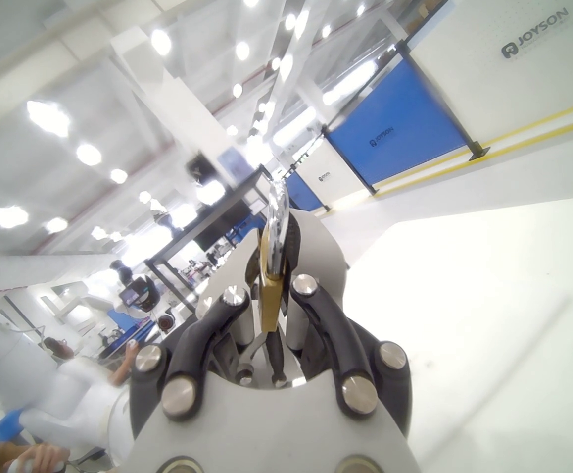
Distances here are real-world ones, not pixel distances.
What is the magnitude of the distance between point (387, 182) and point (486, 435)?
10.388ft

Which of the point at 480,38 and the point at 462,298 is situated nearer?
the point at 462,298

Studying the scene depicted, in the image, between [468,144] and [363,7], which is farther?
[363,7]

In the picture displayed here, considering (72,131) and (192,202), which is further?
(192,202)

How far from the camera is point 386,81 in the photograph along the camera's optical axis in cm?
211.9

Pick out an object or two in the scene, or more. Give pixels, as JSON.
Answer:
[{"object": "silver shackle", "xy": [278, 220]}, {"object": "lock", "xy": [270, 299]}]

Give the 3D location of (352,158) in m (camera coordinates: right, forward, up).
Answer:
(0.872, 3.142, 1.030)

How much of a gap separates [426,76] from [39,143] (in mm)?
4701

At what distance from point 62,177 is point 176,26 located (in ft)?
9.939

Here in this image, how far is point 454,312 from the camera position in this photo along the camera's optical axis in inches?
13.32

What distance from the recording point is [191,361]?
67 mm

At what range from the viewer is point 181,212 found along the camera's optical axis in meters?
5.760

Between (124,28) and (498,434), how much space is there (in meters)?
3.881

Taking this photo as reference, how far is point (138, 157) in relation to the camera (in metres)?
4.637

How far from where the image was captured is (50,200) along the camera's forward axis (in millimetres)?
3875

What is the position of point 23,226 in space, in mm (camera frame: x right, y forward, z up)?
(-4660, 3794, 173)

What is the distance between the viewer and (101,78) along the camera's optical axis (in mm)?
2930

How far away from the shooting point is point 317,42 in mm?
4852
